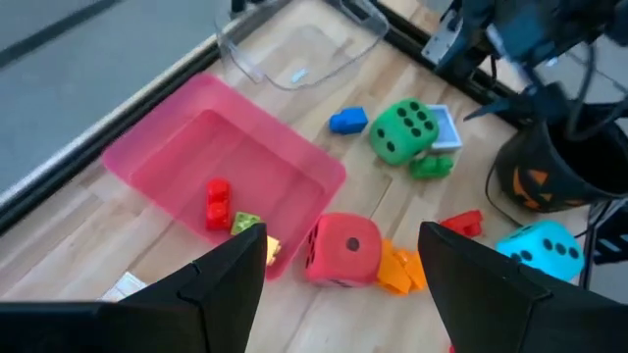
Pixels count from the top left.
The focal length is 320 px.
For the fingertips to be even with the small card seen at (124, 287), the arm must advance 199 millimeters.
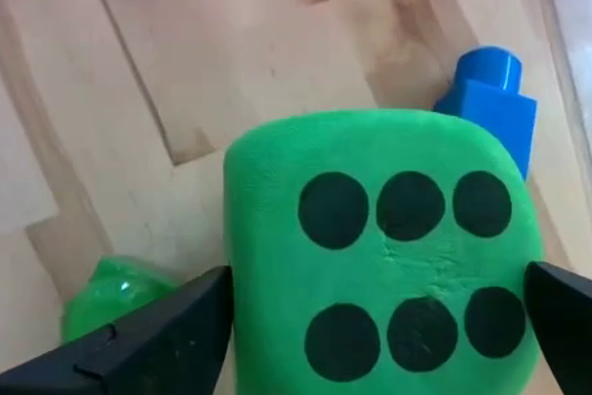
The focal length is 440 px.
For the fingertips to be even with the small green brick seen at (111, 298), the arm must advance 24 millimeters.
